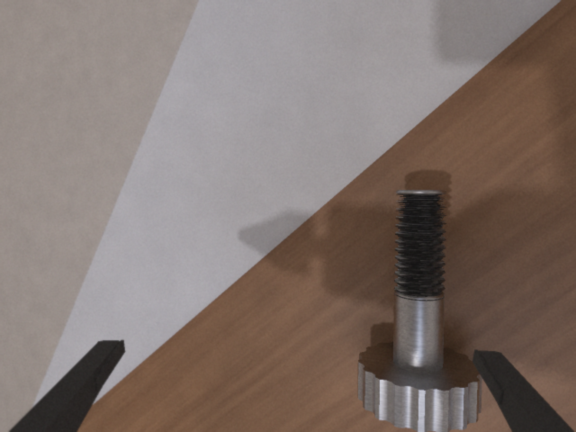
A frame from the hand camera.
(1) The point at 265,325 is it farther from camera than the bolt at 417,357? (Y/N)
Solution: Y
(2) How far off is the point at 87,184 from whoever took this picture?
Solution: 134.1 centimeters or so.
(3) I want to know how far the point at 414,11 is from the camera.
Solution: I'd say 18.7 centimeters.
